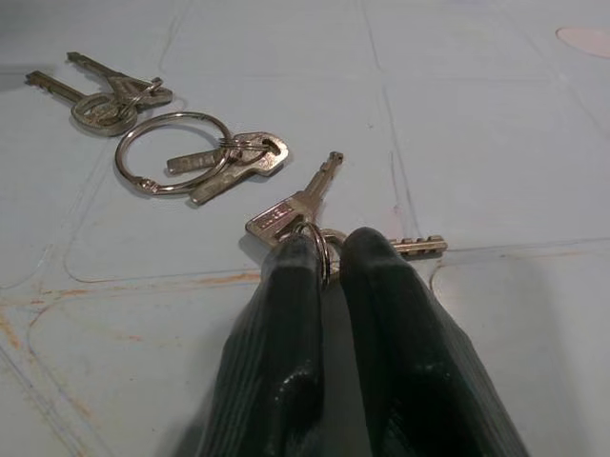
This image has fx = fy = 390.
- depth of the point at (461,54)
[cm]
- ~20.7 centimetres
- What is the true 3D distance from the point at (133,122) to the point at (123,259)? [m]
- ~0.063 metres
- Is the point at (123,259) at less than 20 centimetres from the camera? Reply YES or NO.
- YES
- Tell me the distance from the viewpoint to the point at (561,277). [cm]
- ~11.7 centimetres
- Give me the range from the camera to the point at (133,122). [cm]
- ~14.8 centimetres
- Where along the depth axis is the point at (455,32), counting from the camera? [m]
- ~0.225 metres
